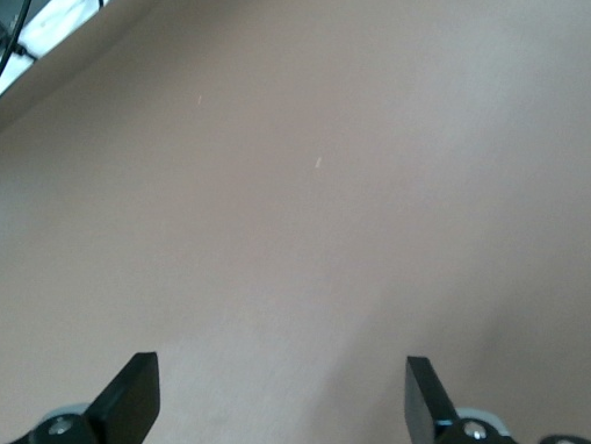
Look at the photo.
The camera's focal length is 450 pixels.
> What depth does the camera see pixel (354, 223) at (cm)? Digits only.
36.4
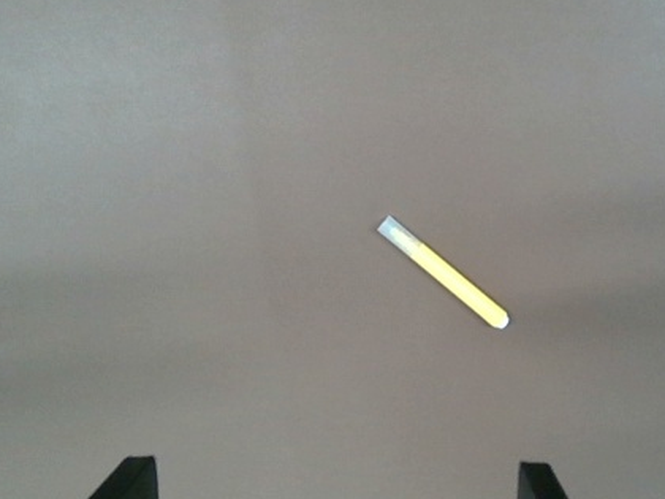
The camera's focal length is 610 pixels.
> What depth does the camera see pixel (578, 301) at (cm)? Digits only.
49.5
